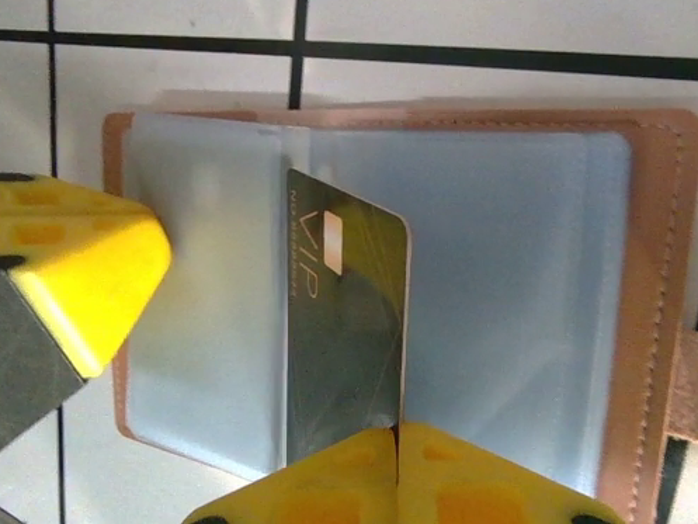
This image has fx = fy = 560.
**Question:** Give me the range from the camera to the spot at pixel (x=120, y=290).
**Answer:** 13.8 centimetres.

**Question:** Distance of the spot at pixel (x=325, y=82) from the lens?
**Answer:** 13.5 centimetres.

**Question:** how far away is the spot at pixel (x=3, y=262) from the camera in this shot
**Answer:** 11.8 centimetres.

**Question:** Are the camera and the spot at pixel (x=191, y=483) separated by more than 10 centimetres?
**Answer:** Yes.

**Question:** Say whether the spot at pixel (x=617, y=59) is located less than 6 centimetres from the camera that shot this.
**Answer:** No.

